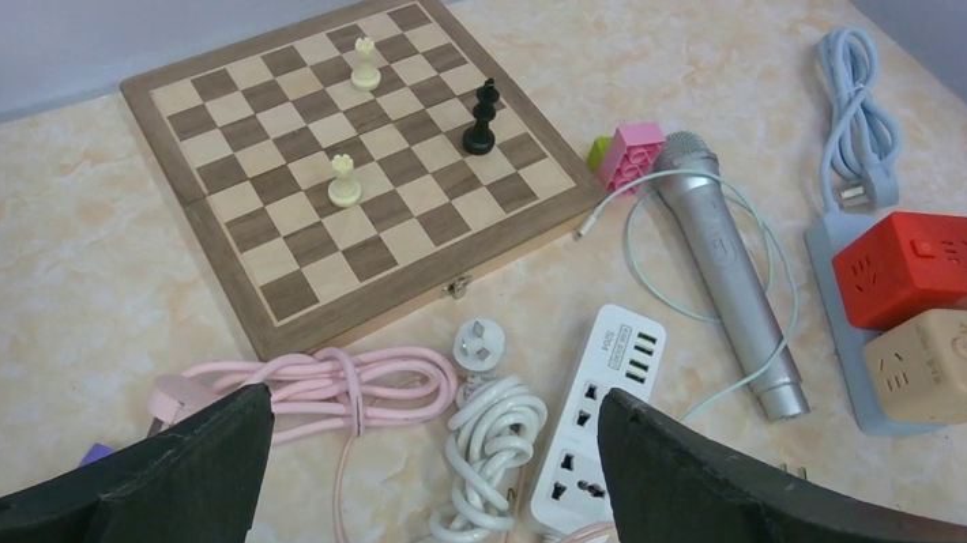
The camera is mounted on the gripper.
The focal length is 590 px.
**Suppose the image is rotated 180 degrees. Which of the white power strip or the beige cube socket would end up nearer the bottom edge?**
the beige cube socket

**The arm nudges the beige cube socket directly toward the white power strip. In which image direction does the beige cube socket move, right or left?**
left

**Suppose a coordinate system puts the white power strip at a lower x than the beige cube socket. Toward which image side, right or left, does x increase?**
right

